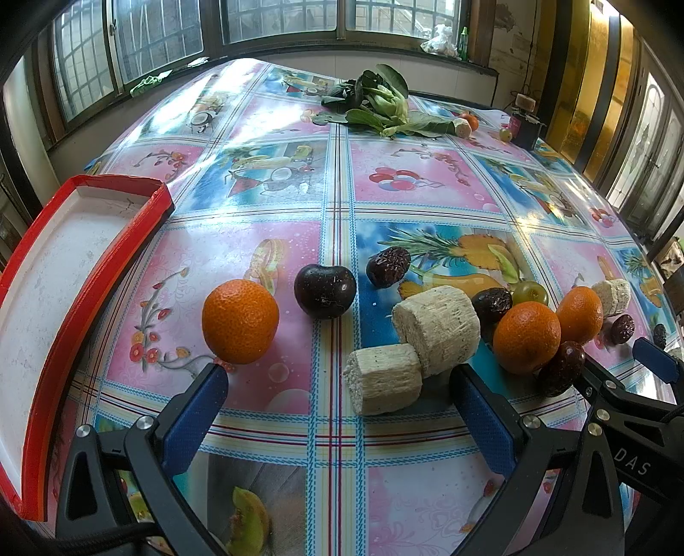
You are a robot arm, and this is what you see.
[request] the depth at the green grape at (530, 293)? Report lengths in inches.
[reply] 4.5 in
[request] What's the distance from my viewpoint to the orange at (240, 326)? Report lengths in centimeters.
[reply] 9.5 cm
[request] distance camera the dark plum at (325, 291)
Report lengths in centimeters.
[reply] 11.6 cm
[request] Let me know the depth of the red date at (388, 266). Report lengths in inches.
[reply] 5.2 in
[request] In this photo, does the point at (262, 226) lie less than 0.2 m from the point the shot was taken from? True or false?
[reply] true
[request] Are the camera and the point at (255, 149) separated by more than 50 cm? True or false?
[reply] false
